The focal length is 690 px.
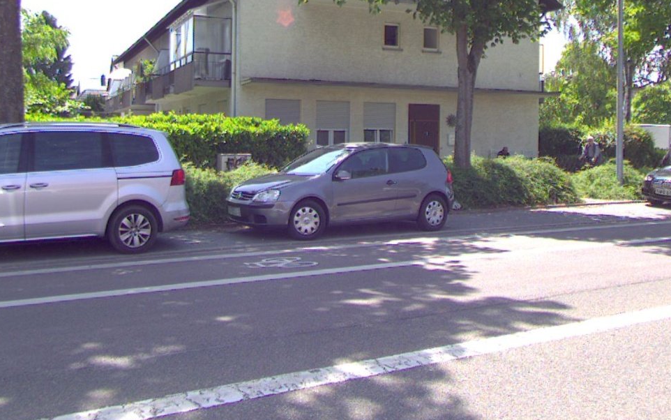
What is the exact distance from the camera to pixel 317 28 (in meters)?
22.7

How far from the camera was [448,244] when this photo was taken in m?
9.92

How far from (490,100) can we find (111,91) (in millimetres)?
26258

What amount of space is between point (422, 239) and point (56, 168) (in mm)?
5303

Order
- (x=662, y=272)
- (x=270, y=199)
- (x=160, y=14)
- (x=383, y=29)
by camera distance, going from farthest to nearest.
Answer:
(x=160, y=14) > (x=383, y=29) > (x=270, y=199) > (x=662, y=272)

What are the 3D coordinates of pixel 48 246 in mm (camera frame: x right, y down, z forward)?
(-3870, 471, 9175)

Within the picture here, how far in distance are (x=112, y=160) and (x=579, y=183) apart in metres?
14.1

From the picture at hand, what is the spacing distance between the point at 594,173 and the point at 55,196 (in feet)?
50.0

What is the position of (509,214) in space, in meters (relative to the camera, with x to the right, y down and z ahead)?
(3.46, 0.07, 13.98)

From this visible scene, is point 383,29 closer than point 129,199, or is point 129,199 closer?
point 129,199

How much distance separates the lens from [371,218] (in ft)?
42.1

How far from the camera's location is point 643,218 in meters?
14.1

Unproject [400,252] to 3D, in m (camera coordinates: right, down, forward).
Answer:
(0.84, 0.53, 9.18)

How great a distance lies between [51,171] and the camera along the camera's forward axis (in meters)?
8.63

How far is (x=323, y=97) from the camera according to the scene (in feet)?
76.1

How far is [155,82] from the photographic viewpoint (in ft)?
90.8

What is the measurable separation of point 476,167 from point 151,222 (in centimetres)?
910

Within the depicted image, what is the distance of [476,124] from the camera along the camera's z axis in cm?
2580

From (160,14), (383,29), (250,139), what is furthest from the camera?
(160,14)

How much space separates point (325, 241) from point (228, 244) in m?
1.43

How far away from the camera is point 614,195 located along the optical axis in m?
18.0

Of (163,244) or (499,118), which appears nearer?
(163,244)

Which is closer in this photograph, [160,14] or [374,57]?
[374,57]
